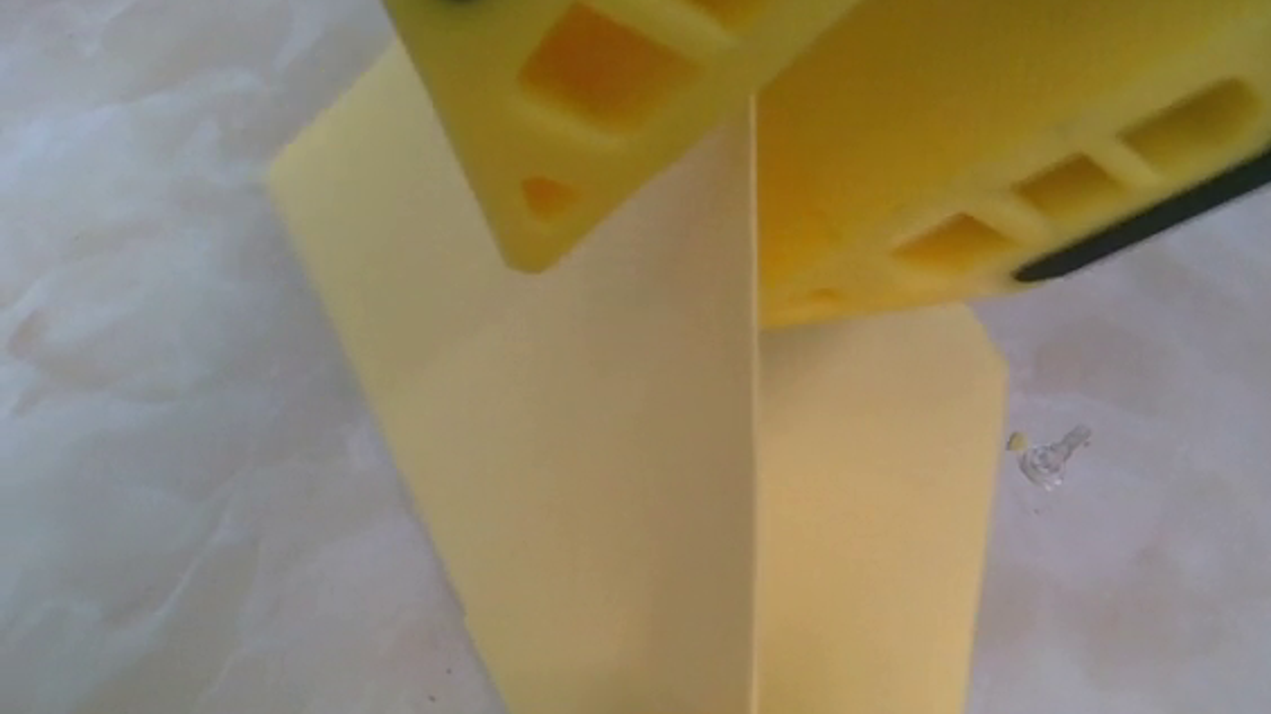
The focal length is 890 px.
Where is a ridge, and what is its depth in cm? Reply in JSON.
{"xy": [587, 456], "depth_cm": 12.5}
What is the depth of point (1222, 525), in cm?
13.5
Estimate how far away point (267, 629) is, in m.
0.126
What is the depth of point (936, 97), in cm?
6.6
